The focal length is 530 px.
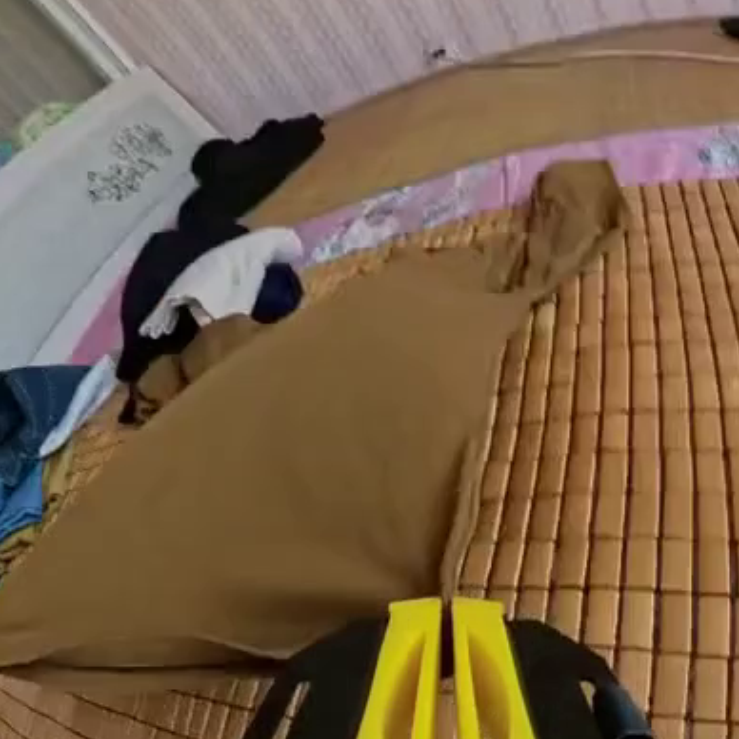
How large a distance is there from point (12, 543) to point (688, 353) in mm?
1023

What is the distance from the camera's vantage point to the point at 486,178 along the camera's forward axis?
85.9 centimetres

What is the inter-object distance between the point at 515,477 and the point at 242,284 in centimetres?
53.9

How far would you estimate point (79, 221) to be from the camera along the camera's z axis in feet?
4.783

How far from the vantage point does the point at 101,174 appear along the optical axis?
1.542 metres

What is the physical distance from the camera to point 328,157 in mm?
1416

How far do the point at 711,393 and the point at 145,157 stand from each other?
176.7cm

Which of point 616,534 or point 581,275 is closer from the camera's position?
point 616,534

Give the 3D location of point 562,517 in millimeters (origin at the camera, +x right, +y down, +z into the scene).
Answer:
(137, 98, 354)

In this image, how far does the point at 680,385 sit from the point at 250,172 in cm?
137.9

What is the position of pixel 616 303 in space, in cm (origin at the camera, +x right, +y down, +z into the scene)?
(23.0, -7.7, 49.9)

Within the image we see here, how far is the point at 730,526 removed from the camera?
0.289 m

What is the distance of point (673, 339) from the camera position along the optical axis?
17.06 inches

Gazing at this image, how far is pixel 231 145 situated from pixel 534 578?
1.717m

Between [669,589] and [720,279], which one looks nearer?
[669,589]

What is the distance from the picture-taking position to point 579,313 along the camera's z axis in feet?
1.677

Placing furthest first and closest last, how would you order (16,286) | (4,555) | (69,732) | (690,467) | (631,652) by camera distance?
1. (16,286)
2. (4,555)
3. (69,732)
4. (690,467)
5. (631,652)

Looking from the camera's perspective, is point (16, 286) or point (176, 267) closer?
point (176, 267)

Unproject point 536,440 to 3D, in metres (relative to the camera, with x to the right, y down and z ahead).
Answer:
(0.133, 0.052, 0.419)

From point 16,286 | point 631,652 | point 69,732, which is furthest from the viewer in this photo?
point 16,286

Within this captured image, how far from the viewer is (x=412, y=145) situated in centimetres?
115.9

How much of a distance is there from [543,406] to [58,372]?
0.886m

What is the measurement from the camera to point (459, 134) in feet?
3.573
